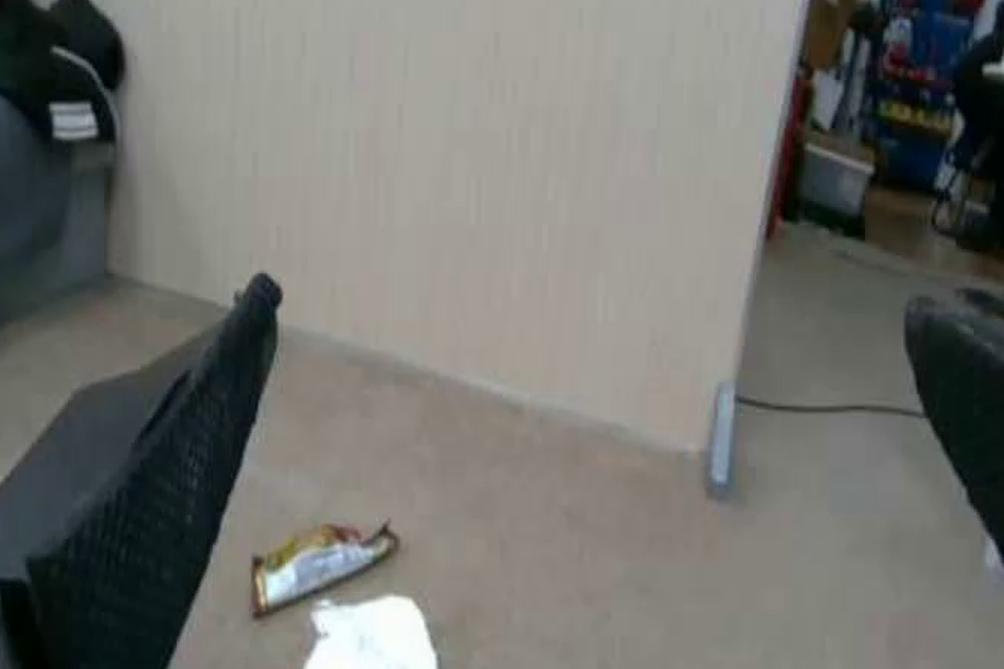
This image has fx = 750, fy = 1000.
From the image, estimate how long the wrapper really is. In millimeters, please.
It's 182 mm long.
